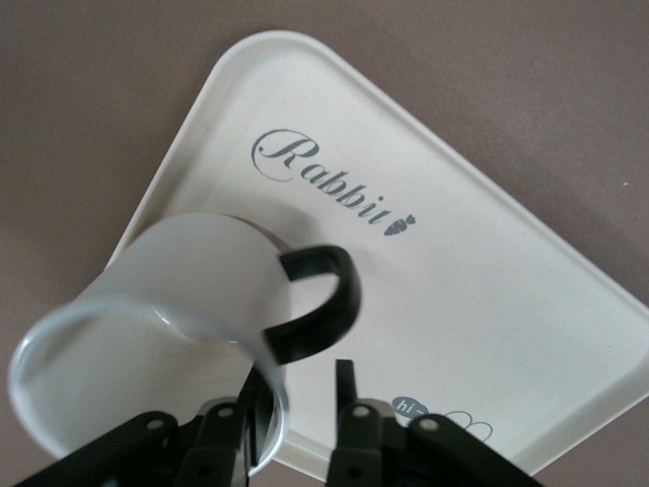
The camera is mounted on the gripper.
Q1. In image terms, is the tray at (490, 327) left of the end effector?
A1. nope

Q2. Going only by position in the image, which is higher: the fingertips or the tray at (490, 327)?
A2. the tray at (490, 327)

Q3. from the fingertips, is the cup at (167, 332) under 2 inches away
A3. nope

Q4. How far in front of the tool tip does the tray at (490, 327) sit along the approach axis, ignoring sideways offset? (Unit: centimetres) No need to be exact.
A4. 7 centimetres

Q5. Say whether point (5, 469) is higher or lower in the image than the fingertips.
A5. lower

